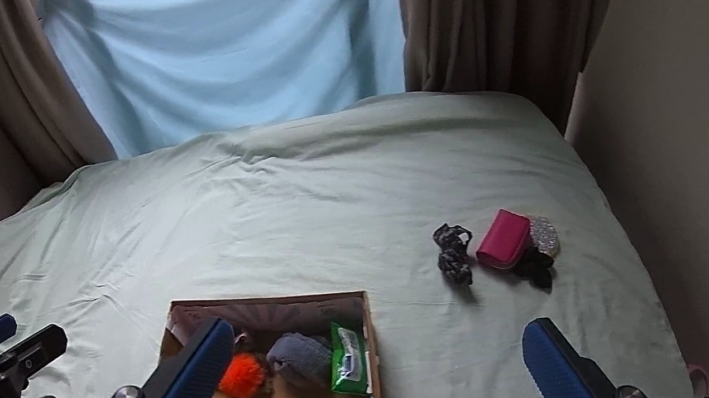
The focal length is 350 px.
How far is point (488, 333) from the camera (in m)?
0.493
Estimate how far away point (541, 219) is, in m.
0.595
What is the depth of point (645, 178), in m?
0.657
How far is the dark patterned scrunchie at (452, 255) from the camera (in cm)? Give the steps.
Real span ≈ 10.1 cm
Opposite edges: (452, 225), (453, 285)
Span in the image = √((453 - 452)² + (285 - 225)²) = 60 px
Distance = focal length × real span / span in the image = 350 × 10.1 / 60 = 58.9 cm
